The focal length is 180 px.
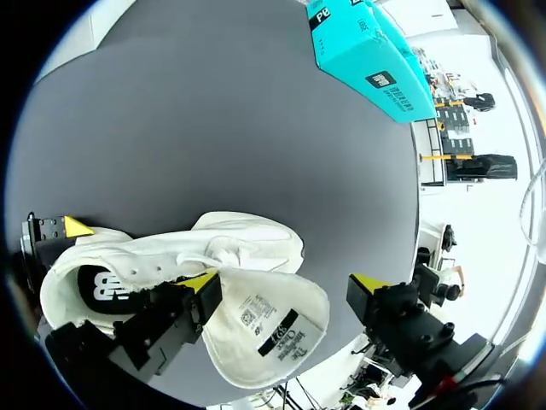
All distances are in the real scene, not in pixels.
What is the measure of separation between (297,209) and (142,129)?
23.4 cm

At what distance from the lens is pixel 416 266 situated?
167.5cm

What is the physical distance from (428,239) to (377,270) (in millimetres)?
2581

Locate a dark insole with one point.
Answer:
[99,285]

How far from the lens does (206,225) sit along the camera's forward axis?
7.24 inches

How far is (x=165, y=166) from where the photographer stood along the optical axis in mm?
161

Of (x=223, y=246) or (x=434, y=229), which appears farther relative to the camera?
(x=434, y=229)

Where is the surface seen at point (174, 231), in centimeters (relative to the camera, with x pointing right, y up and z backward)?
(-12.3, -2.4, -17.1)

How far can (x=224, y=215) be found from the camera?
19.4 cm

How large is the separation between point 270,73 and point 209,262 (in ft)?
0.897

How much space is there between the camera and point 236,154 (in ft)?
0.673

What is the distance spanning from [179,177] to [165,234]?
6.4 centimetres

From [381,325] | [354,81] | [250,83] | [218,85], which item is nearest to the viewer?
[381,325]

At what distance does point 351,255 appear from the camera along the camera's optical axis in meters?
0.348

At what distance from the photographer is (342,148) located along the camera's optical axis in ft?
1.017

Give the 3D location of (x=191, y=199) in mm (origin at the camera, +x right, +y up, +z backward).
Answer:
(-104, 12, -181)

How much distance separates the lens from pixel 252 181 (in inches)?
8.66

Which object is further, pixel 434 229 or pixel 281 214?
pixel 434 229
